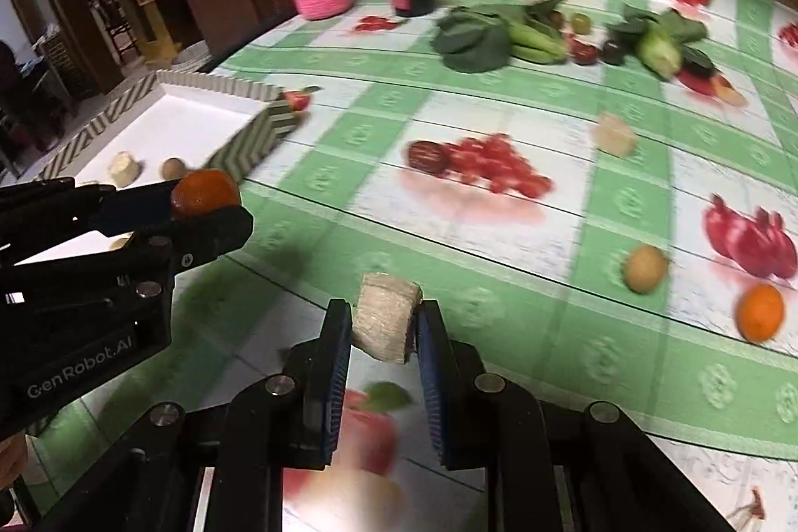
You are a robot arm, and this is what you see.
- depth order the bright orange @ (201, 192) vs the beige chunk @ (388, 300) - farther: the bright orange
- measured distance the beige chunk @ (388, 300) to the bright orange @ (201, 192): 9 cm
